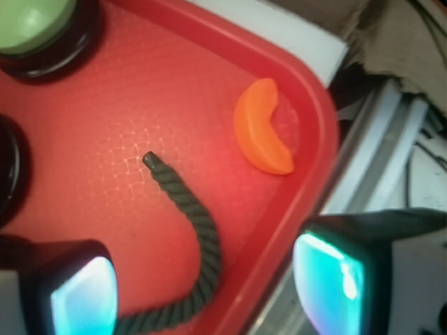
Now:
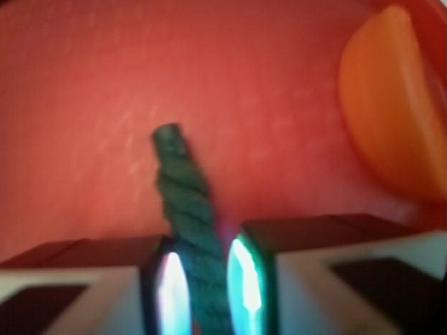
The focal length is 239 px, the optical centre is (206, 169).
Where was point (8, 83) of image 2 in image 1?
[68, 132]
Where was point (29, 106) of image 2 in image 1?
[82, 144]
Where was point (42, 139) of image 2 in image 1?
[91, 160]
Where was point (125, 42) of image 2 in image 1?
[129, 108]
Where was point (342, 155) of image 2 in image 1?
[237, 156]
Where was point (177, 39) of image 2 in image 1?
[154, 105]
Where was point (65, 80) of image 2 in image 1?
[100, 129]
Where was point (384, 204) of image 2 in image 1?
[259, 178]
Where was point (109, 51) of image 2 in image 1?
[121, 113]
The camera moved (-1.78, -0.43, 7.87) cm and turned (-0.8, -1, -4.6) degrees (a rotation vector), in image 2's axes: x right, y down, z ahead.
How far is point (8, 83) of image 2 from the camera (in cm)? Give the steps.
Match in image 1: (68, 132)
Lens distortion: too large to triangulate
Depth ≈ 7.5 cm
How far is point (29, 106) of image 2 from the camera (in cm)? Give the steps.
Match in image 1: (82, 144)
Lens distortion: too large to triangulate
Depth ≈ 7.4 cm
